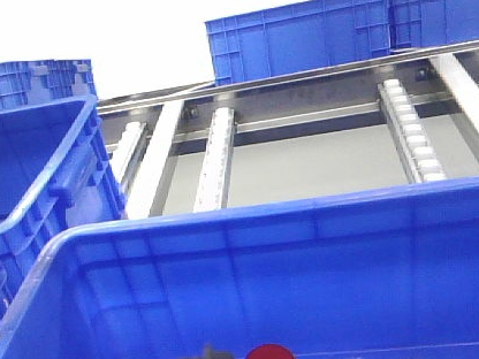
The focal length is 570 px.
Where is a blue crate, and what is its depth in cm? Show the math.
Pixel: (336, 29)
Endpoints: (211, 54), (387, 20)
Span in the image = sqrt((387 - 211)^2 + (54 - 20)^2) = 179 px
True span: about 41.9 cm
Distance = focal length * true span / span in the image = 570 * 41.9 / 179 = 133.4 cm
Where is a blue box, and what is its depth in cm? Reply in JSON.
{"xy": [1, 86], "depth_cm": 153.3}
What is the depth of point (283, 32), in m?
1.38
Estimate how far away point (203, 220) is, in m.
0.44
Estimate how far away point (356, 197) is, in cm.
42.1
